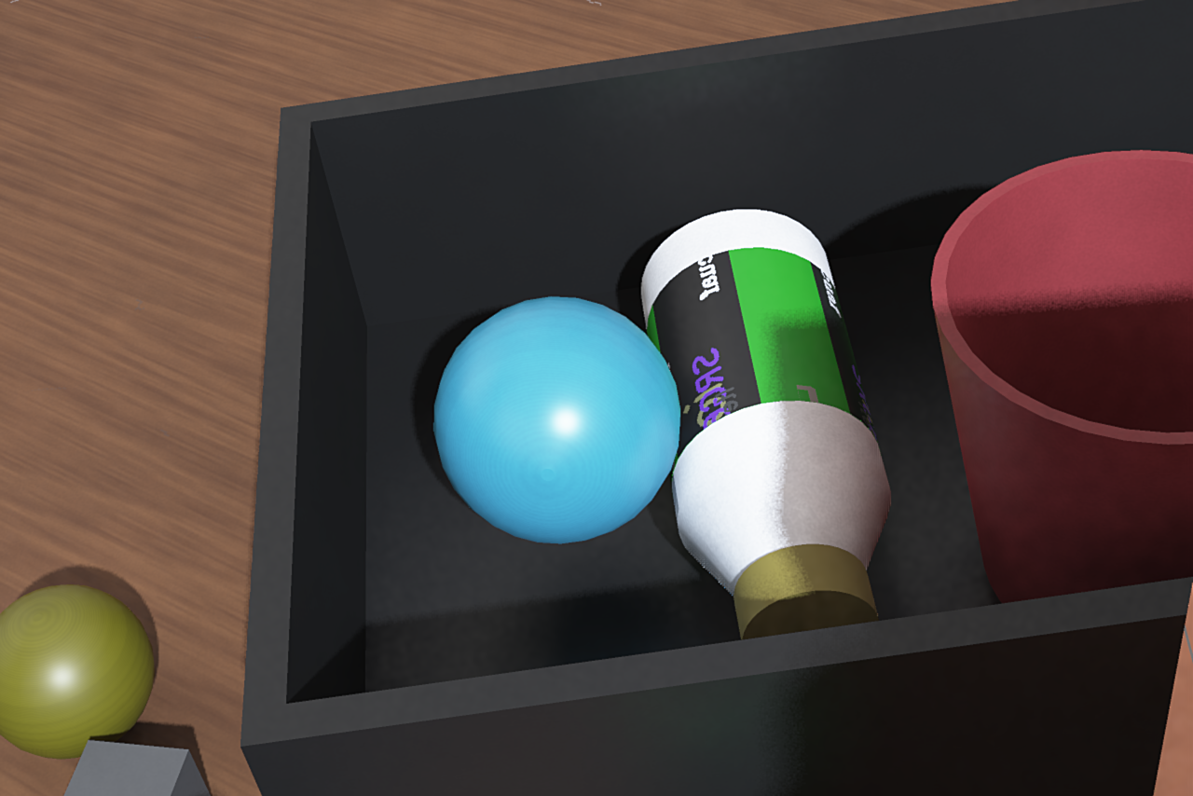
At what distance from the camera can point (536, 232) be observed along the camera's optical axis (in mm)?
501

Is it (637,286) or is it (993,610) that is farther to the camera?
(637,286)

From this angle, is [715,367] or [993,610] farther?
[715,367]

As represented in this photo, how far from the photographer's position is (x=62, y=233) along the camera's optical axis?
571 mm

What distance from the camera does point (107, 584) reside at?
46.5cm

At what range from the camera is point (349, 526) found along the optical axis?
0.440m

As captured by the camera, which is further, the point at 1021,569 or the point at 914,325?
the point at 914,325

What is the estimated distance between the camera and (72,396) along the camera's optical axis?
51.7 centimetres

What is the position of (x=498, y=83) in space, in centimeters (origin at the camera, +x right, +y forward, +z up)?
(-2.5, 47.2, 8.1)

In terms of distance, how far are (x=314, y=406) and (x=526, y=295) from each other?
4.56 inches

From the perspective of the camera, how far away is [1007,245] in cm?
40.5

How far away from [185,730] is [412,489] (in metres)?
0.085

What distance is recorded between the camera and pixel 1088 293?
1.381 ft

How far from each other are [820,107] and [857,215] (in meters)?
0.040

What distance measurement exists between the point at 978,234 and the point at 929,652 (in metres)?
0.107

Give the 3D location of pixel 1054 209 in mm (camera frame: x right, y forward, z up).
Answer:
(102, 406, 42)

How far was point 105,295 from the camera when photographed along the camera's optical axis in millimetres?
548

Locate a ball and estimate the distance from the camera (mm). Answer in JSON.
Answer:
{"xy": [556, 419], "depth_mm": 392}
